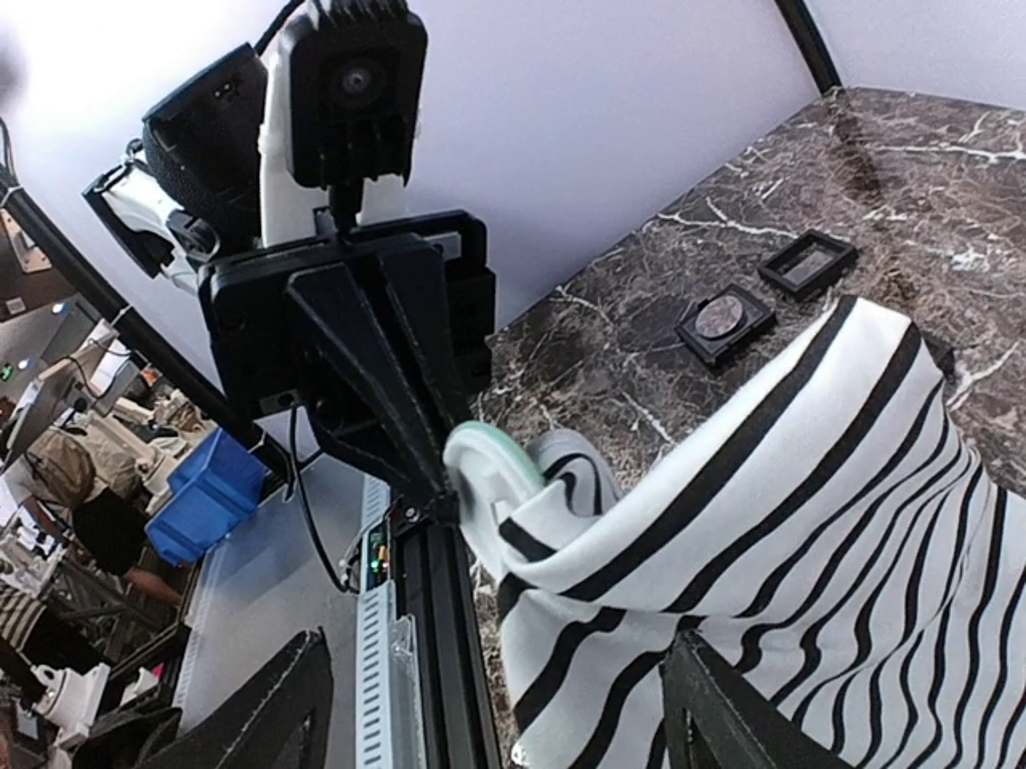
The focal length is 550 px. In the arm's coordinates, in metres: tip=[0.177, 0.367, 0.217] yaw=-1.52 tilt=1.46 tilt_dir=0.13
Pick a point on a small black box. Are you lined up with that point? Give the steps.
Small black box: at (813, 260)
Going straight down, the gripper lands at: (547, 694)
Offset right in the image ≈ 0.200 m
Offset up in the image ≈ 0.354 m
Image right, in the arm's axes = (cos(yaw), sin(yaw)) = (cos(-1.52), sin(-1.52)) = (0.051, -0.999)
Image up, in the arm's axes = (-sin(yaw), cos(yaw)) = (0.999, 0.051)
Move = offset right × image right + offset up × image up = 0.200 × (0.051, -0.999) + 0.354 × (0.999, 0.051) = (0.364, -0.182) m
Target = tip + move = (0.177, 0.367) + (0.364, -0.182) = (0.541, 0.185) m
Length of the move = √(0.364² + (-0.182)²) = 0.407 m
Lined up (within 0.02 m)? 0.407 ≥ 0.02, so no
